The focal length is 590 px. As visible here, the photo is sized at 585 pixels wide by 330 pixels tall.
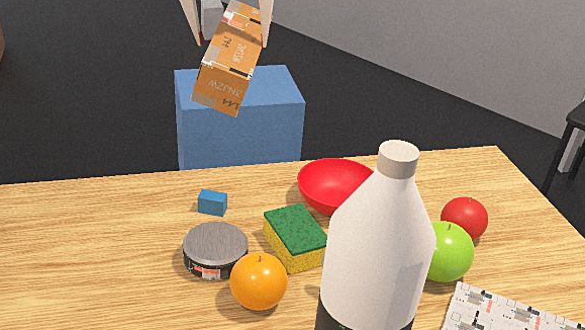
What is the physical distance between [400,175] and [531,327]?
367mm

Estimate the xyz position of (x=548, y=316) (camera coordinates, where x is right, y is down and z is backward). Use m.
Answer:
(0.304, 0.180, -0.711)

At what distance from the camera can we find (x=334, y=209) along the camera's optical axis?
2.729 ft

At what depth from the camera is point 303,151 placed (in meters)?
2.770

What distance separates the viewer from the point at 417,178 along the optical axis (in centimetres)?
97.4

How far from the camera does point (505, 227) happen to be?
885 mm

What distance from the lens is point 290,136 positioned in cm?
228.0

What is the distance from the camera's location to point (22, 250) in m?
0.768

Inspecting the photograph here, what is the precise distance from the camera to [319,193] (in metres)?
0.913

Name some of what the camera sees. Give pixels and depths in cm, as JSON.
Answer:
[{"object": "block", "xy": [212, 202], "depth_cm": 84.4}, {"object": "bottle", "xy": [369, 295], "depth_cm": 47.5}, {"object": "can", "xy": [213, 249], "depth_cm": 74.6}, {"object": "bowl", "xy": [330, 182], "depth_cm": 93.1}]

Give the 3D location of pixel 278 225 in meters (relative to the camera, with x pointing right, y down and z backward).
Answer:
(-0.019, 0.080, -0.790)

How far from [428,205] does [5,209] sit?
62.6 cm

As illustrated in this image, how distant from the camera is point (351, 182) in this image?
36.55 inches
